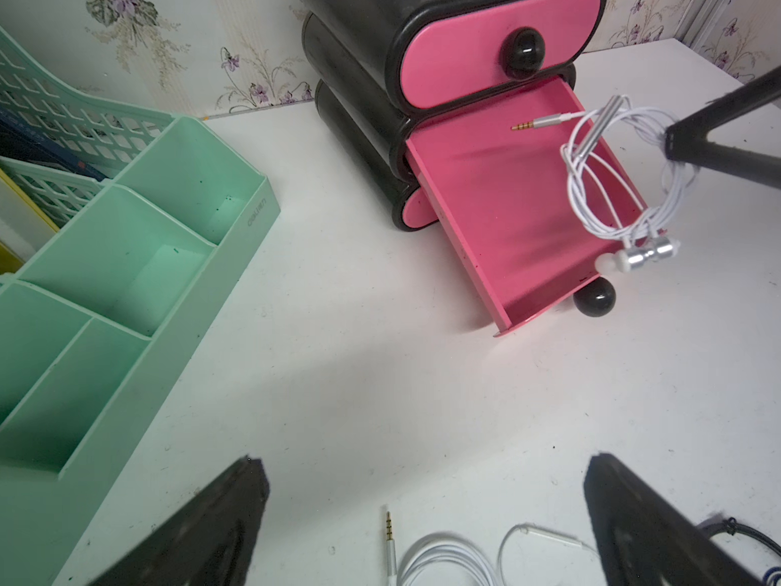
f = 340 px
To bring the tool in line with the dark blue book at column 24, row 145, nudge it left.
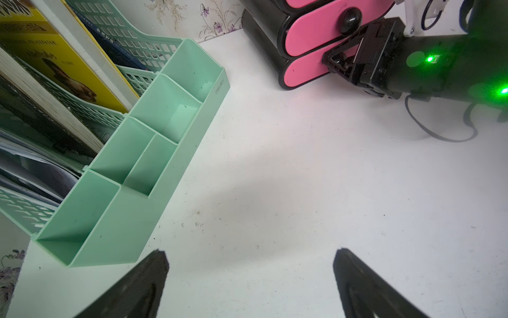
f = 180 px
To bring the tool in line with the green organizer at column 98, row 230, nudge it left.
